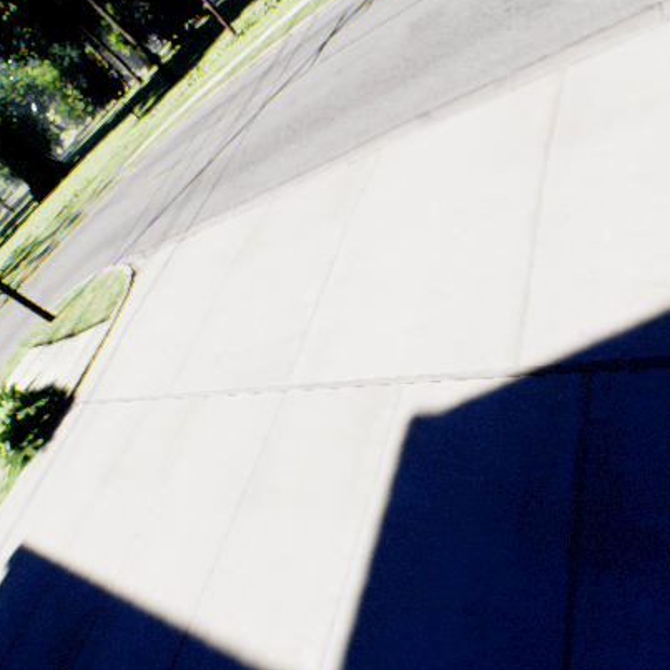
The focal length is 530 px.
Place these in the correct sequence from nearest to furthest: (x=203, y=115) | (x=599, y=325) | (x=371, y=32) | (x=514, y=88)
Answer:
(x=599, y=325)
(x=514, y=88)
(x=371, y=32)
(x=203, y=115)

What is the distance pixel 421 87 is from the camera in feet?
21.6

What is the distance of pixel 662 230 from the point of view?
10.1 ft

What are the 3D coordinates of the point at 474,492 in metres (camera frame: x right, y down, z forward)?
(0.75, 0.84, 2.97)

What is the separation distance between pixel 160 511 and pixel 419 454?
2.71 meters

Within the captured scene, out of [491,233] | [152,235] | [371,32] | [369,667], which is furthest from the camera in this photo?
[152,235]

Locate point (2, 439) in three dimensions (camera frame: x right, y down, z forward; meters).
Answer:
(-4.90, 1.51, 7.84)

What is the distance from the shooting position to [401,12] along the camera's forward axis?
9178mm

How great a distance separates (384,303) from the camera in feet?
14.5

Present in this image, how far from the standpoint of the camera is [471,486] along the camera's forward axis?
9.85ft

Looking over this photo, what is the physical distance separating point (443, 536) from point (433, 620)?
401 mm

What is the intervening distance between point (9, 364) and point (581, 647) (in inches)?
536

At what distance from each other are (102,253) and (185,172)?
10.4ft

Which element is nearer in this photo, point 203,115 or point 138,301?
point 138,301

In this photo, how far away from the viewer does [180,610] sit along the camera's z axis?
12.9 feet

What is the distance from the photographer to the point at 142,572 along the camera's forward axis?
4.51 metres

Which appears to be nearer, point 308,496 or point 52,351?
point 308,496

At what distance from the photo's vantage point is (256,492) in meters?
4.14

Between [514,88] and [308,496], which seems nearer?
[308,496]

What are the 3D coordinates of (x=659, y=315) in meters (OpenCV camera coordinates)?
(1.70, -0.12, 2.84)

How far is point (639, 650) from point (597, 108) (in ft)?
11.8

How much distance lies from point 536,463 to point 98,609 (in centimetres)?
386

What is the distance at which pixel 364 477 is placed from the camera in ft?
11.6
